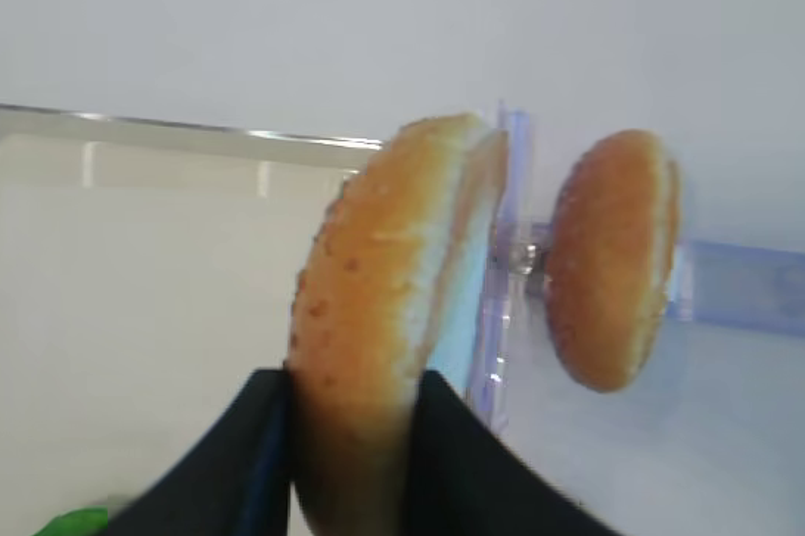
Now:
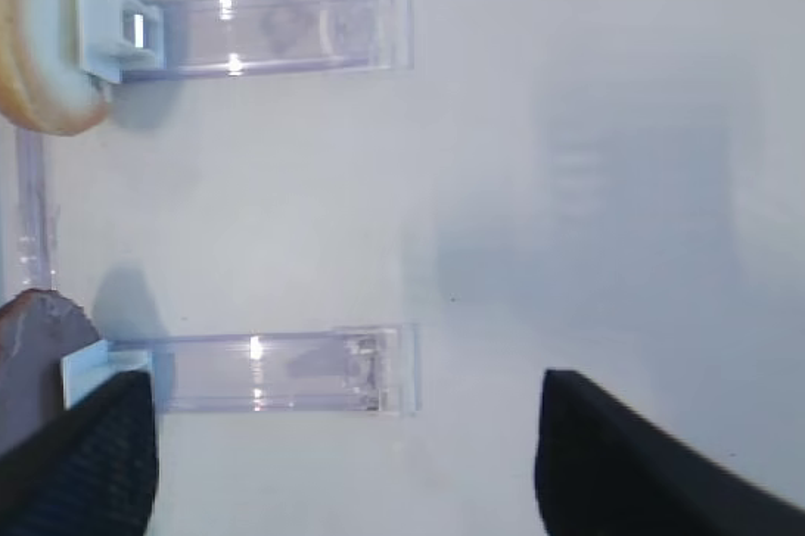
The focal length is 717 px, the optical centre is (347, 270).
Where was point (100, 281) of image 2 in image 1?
hidden
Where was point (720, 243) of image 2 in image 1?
out of view
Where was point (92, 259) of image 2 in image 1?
hidden
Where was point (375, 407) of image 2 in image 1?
out of view
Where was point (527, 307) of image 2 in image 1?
out of view
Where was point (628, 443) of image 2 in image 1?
on the gripper
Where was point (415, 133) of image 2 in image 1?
out of view
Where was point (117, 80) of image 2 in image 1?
hidden
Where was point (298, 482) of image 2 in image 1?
out of view
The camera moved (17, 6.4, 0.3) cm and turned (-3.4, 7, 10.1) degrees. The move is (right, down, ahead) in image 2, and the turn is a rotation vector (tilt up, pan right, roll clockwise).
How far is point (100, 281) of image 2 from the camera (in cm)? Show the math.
Match in image 1: hidden, so can't triangulate
Depth by eye ≈ 32.7 cm
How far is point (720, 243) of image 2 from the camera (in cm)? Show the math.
Match in image 1: out of view, so can't triangulate
Depth by eye ≈ 29.4 cm
